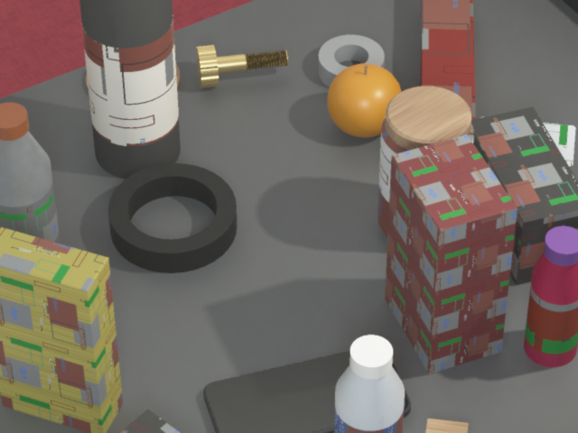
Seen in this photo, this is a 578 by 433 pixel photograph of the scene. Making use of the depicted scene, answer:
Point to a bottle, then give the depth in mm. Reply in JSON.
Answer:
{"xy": [554, 301], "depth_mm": 1511}

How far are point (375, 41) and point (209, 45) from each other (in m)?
0.155

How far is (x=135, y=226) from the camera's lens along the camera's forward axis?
5.393ft

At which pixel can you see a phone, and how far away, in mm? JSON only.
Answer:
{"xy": [281, 398], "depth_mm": 1532}

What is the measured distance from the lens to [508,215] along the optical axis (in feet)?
4.796

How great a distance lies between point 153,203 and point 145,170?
29 millimetres

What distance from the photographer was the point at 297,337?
1588 mm

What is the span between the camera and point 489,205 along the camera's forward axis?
1.462 m

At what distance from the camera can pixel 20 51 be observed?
2789 mm

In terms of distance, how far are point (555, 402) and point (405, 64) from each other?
1.378 ft

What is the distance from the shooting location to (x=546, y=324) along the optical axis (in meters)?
1.531

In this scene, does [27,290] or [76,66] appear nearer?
[27,290]

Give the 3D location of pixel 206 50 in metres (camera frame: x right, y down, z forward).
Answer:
(-0.075, -0.152, 1.785)

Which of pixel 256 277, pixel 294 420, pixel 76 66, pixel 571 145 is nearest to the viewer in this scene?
pixel 294 420

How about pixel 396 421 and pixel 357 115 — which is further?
pixel 357 115

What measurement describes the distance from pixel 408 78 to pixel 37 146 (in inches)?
16.53

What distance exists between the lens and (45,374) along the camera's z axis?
148.6 centimetres

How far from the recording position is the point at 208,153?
1742mm

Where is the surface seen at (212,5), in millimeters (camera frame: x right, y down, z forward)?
(-111, -307, 2861)
